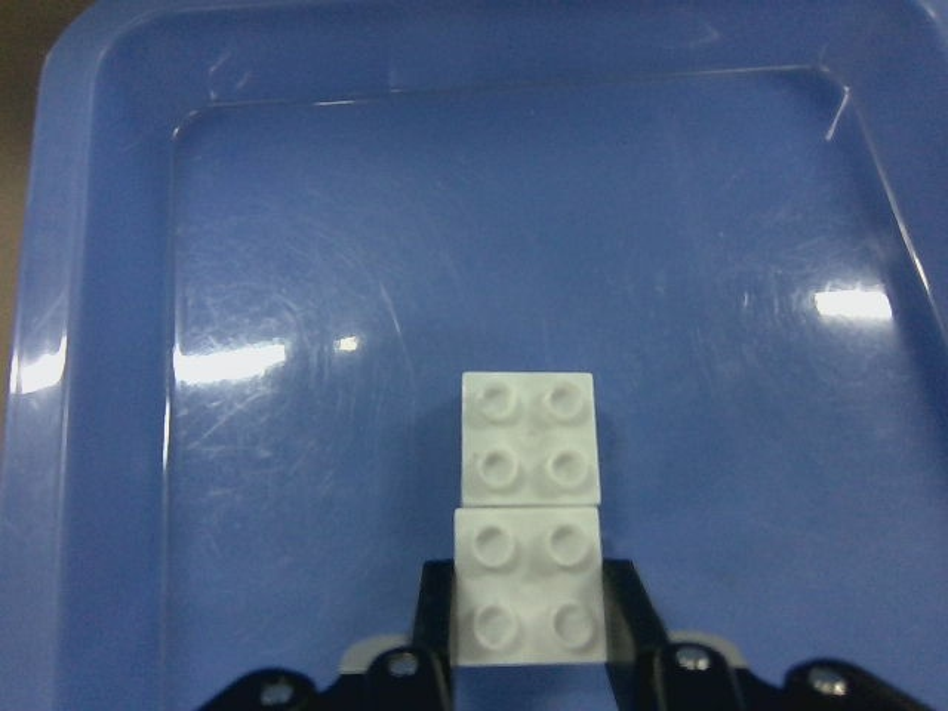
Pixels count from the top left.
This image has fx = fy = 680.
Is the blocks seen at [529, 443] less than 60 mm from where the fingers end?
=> yes
